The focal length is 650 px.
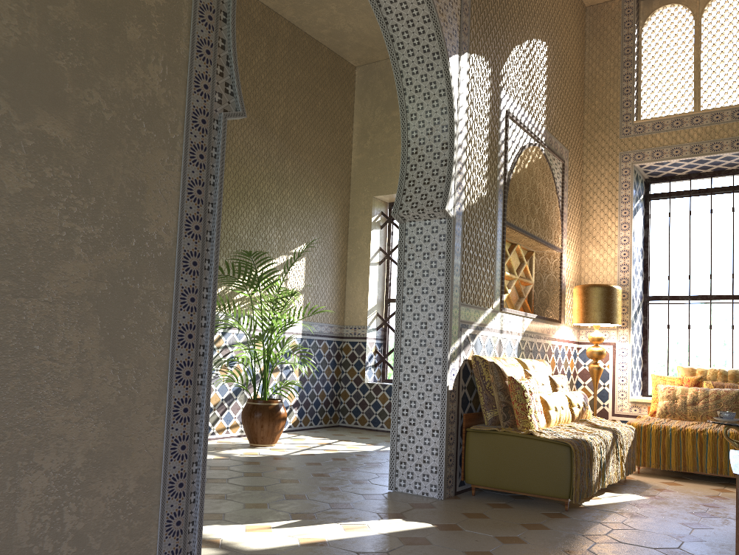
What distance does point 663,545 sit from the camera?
5529 millimetres

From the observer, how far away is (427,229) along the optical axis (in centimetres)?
750

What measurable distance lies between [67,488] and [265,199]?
917 cm

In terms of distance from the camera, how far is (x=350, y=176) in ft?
47.8

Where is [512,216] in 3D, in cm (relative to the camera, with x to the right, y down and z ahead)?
(194, -82, 887)

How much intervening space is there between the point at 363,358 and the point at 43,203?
10.7 m

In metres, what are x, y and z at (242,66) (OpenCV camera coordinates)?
(-2.28, -3.77, 11.90)

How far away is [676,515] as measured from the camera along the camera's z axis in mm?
6710

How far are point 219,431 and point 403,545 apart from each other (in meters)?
6.57

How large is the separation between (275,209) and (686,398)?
25.3ft

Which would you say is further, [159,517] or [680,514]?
[680,514]

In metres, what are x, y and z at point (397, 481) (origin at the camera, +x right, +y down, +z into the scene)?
(0.32, 2.31, 7.29)

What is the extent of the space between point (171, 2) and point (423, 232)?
3992 millimetres

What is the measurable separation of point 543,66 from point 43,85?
8.16 m

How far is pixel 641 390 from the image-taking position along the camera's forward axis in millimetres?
11444

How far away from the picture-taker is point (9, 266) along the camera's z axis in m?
3.28

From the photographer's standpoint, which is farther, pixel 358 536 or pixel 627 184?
pixel 627 184

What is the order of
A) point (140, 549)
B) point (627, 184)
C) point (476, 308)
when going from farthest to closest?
point (627, 184), point (476, 308), point (140, 549)

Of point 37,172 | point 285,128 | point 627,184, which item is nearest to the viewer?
point 37,172

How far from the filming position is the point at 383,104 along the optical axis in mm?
14325

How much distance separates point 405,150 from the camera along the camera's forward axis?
25.5 feet

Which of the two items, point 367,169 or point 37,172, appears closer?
point 37,172

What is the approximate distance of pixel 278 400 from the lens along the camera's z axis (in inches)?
429
